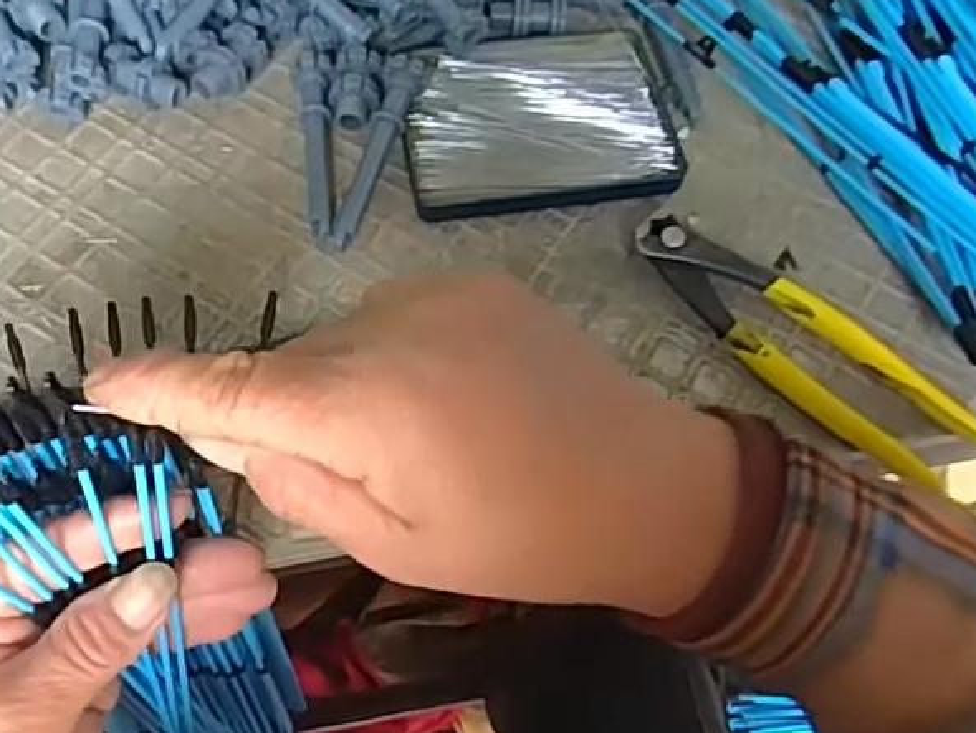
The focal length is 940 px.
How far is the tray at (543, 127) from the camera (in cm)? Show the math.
Opposite edges: (402, 139), (667, 108)
Actual span: about 12.9 cm
Apparent span = sqrt((667 - 402)^2 + (139 - 108)^2) = 267 px
Distance from the camera = focal length * actual span / apparent span = 940 * 12.9 / 267 = 45.4 cm
